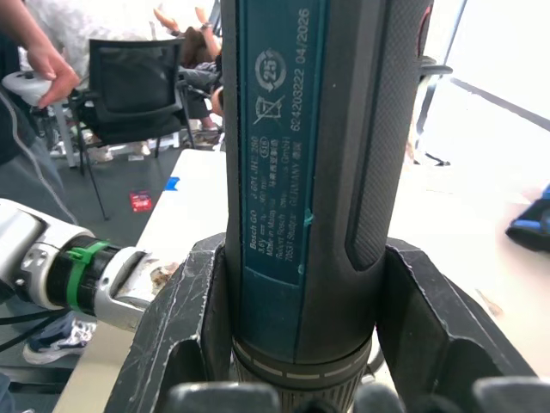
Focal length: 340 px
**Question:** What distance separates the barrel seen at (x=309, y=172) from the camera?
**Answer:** About 2.3 in from the camera.

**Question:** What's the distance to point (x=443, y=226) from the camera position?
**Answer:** 19.1 in.

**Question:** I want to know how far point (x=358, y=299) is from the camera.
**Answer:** Around 2.8 in.

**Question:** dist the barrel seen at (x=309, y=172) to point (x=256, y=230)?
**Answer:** ~0.6 in

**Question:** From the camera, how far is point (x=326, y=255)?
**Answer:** Estimated at 2.5 in.

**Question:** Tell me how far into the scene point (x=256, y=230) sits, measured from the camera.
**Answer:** The depth is 2.6 in.

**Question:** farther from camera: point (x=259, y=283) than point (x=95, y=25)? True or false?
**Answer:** False.

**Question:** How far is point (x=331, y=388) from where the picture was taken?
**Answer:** 3.1 in.

